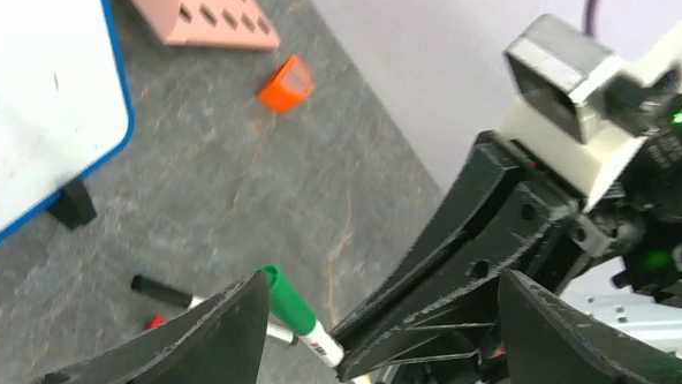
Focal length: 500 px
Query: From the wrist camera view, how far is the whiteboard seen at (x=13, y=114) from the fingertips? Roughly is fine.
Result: 0.24 metres.
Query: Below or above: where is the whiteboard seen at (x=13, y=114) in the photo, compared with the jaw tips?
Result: Above.
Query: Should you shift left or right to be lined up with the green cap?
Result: Left.
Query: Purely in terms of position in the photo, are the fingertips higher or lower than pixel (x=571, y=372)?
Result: Higher.
